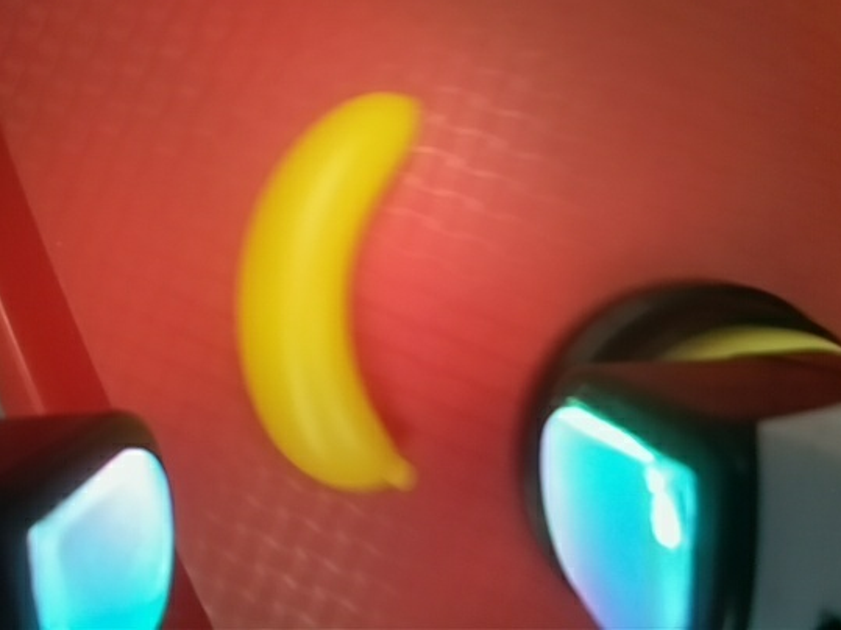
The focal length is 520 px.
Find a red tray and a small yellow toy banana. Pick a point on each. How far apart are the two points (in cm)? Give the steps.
Red tray: pixel (642, 64), depth ≈ 12.6 cm
Small yellow toy banana: pixel (319, 200), depth ≈ 10.7 cm
Gap across the image ≈ 8.8 cm
Depth gap = 12.6 - 10.7 = 1.9 cm
Straight-line distance = √(gap across the image² + depth gap²) = √(8.8² + 1.9²) = 9.0 cm
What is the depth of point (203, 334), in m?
0.128
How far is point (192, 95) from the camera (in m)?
0.129
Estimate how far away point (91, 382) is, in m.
0.127
